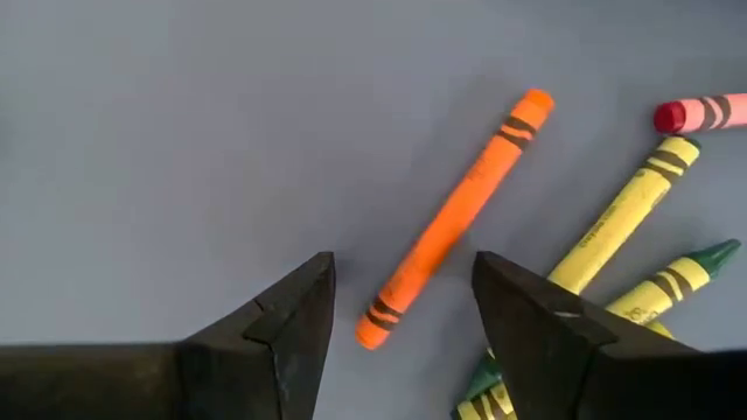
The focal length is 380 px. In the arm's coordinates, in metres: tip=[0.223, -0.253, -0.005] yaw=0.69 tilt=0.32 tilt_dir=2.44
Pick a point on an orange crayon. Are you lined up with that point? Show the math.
Orange crayon: at (498, 156)
Going straight down, the gripper lands at: (407, 272)
Gap right in the image ≈ 0.024 m
Gap up in the image ≈ 0.034 m
Image right, in the arm's axes = (cos(yaw), sin(yaw)) = (cos(0.69), sin(0.69)) = (0.771, 0.637)
Image up, in the arm's axes = (-sin(yaw), cos(yaw)) = (-0.637, 0.771)
Move = gap right * image right + gap up * image up = 0.024 * (0.771, 0.637) + 0.034 * (-0.637, 0.771) = (-0.003, 0.042) m
New position = tip + move = (0.223, -0.253) + (-0.003, 0.042) = (0.220, -0.211) m
Length of the move = sqrt((-0.003)^2 + 0.042^2) = 0.042 m
Lined up (within 0.02 m)? 0.042 >= 0.02, so no
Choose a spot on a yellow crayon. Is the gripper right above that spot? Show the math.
Yellow crayon: at (665, 167)
Going straight down, the gripper lands at: (407, 272)
Gap right in the image ≈ 0.067 m
Gap up in the image ≈ 0.031 m
Image right, in the arm's axes = (cos(yaw), sin(yaw)) = (cos(0.69), sin(0.69)) = (0.771, 0.637)
Image up, in the arm's axes = (-sin(yaw), cos(yaw)) = (-0.637, 0.771)
Move = gap right * image right + gap up * image up = 0.067 * (0.771, 0.637) + 0.031 * (-0.637, 0.771) = (0.032, 0.067) m
New position = tip + move = (0.223, -0.253) + (0.032, 0.067) = (0.255, -0.186) m
Length of the move = sqrt(0.032^2 + 0.067^2) = 0.074 m
Lined up (within 0.02 m)? 0.074 >= 0.02, so no
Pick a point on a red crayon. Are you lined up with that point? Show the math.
Red crayon: at (709, 112)
Going straight down, the gripper lands at: (407, 272)
Gap right in the image ≈ 0.077 m
Gap up in the image ≈ 0.044 m
Image right, in the arm's axes = (cos(yaw), sin(yaw)) = (cos(0.69), sin(0.69)) = (0.771, 0.637)
Image up, in the arm's axes = (-sin(yaw), cos(yaw)) = (-0.637, 0.771)
Move = gap right * image right + gap up * image up = 0.077 * (0.771, 0.637) + 0.044 * (-0.637, 0.771) = (0.031, 0.083) m
New position = tip + move = (0.223, -0.253) + (0.031, 0.083) = (0.254, -0.170) m
Length of the move = sqrt(0.031^2 + 0.083^2) = 0.089 m
Lined up (within 0.02 m)? 0.089 >= 0.02, so no
